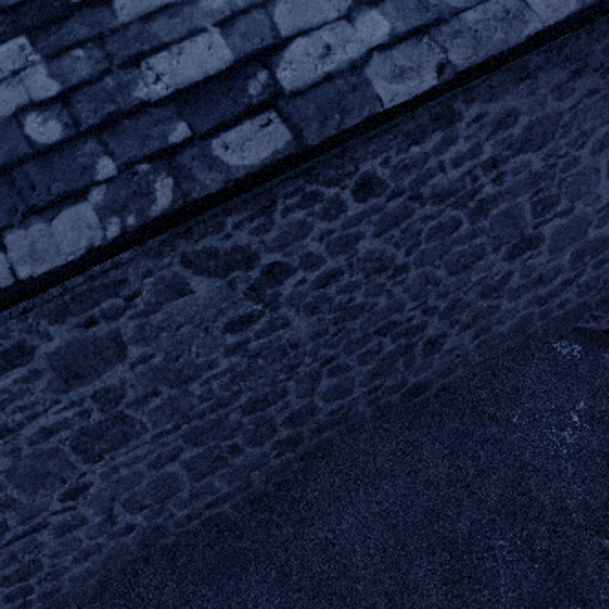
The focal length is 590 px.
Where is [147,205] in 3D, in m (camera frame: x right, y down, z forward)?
(-0.88, -0.55, 3.17)

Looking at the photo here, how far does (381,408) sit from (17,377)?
2800mm

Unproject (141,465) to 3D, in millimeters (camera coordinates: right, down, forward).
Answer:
(-1186, 1160, 4144)

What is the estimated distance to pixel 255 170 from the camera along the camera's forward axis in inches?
130

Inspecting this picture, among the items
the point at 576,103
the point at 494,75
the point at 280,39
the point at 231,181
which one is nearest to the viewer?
the point at 231,181

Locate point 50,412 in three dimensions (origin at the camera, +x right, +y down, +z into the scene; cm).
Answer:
(-165, 70, 366)

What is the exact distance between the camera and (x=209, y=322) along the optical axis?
3.85 m

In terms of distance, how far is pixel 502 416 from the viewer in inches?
192

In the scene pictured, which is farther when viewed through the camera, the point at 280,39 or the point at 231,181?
the point at 280,39

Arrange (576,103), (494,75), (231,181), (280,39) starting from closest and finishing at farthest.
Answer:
(231,181), (280,39), (494,75), (576,103)

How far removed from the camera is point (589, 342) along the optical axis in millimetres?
5367

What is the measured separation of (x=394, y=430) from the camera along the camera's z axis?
182 inches

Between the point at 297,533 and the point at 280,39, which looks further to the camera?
the point at 297,533

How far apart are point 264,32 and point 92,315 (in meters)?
2.01

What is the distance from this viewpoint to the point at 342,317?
4.28m

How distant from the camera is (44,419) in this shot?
367cm

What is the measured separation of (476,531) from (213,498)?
195 cm

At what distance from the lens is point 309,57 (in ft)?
11.5

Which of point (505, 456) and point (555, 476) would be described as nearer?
point (555, 476)

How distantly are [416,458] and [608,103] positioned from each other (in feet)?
9.66

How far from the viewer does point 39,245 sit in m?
3.07

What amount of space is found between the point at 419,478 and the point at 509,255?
1840mm

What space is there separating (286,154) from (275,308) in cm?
111
